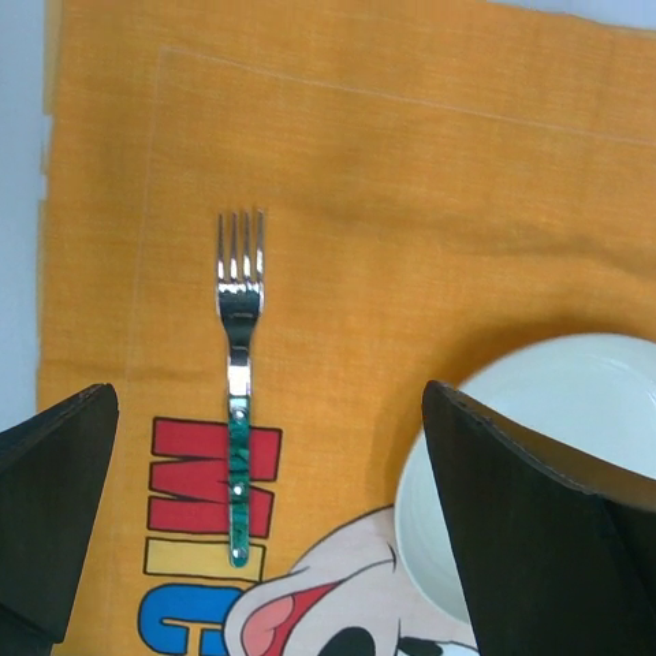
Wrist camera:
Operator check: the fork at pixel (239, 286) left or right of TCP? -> Left.
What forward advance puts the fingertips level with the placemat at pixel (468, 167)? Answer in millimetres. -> 159 millimeters.
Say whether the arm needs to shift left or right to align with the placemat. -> Right.
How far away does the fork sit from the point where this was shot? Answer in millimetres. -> 283 millimeters.
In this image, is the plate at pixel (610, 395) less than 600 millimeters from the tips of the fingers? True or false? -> True.
